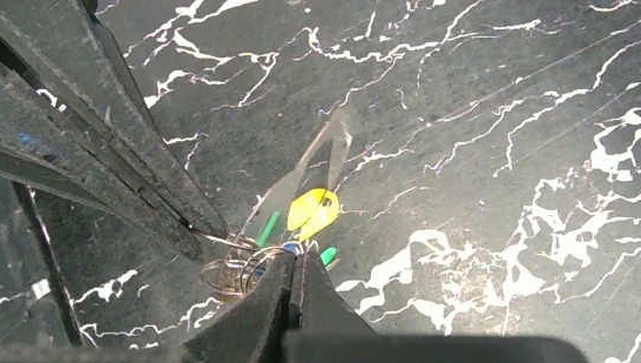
<question>what depth is the surface at (486, 54) at
Report lengths in millimeters.</question>
<answer>305 mm</answer>
<question>Not the pixel distance, the real one: how far is the surface at (6, 187) from the surface at (486, 54)? Report lengths in millimeters.</question>
<answer>311 mm</answer>
<question>Depth estimate for the surface at (133, 329), please. Report lengths in millimeters.</question>
<answer>294 mm</answer>
<question>What is the true 3D distance from the surface at (555, 133) to the surface at (133, 329)? Report lengths in millimeters.</question>
<answer>269 mm</answer>
<question>What depth would a depth sensor at the camera report for the surface at (555, 133)? Report lengths in millimeters.</question>
<answer>290 mm</answer>
